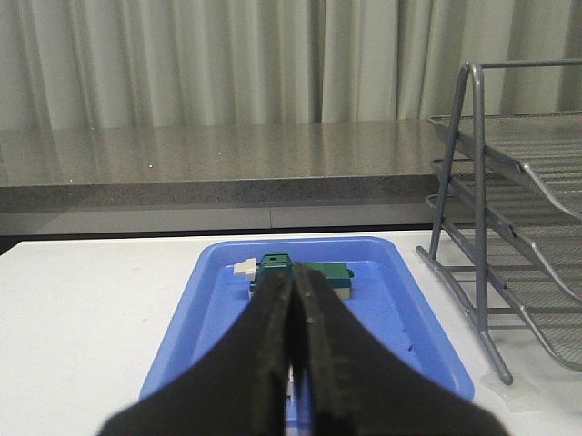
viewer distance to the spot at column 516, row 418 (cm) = 36.4
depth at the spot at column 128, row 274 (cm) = 62.7
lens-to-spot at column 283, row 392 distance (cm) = 8.1
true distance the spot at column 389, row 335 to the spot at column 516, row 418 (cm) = 13.4
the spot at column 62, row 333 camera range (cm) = 49.9
